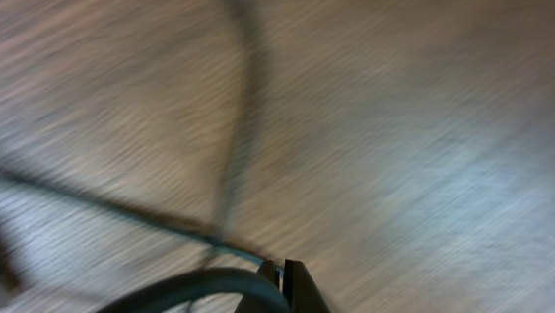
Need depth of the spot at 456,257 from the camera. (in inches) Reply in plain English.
The estimated depth of the spot at 456,257 from the camera is 6.0 inches.

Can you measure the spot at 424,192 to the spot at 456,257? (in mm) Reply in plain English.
The real-world distance between the spot at 424,192 and the spot at 456,257 is approximately 40 millimeters.

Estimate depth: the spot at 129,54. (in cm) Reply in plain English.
Measured from the camera, the spot at 129,54 is 10.9 centimeters away.

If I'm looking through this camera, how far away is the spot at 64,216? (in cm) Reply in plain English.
The depth of the spot at 64,216 is 11.4 centimeters.

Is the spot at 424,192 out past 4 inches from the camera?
yes

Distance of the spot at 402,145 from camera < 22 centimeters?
yes

